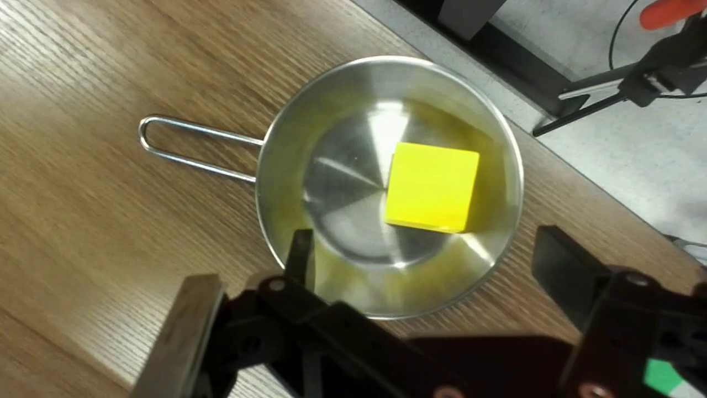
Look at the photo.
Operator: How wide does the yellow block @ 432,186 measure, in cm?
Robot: 4.2
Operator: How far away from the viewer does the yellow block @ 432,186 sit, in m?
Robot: 0.203
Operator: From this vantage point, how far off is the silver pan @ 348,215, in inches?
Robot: 9.2
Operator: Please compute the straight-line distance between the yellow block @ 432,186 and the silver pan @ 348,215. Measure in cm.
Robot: 5.5
